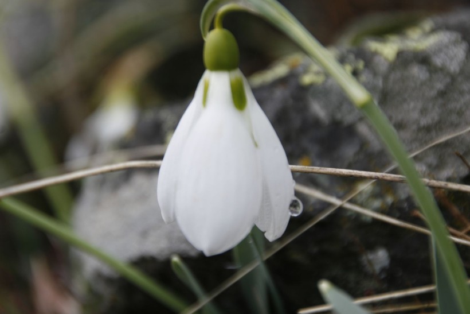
Planning a pinch grasp: is the snowdrop flower at pixel (224, 159) narrower than the 3 centimeters finger gap?
Yes.
Along the viewing direction, how far away is the white petal at pixel (219, 175)? Answer in a sentence.
Its depth is about 11.1 centimeters.
i wonder if the white petal at pixel (219, 175) is wider than 3 centimeters
No.
Please tell me how long the snowdrop flower at pixel (224, 159) is. Tell me briefly.
Around 3.1 centimeters, longest side.
What would the white petal at pixel (219, 175) measure tip to tip? Answer in a sentence.
My estimate is 2.5 centimeters.
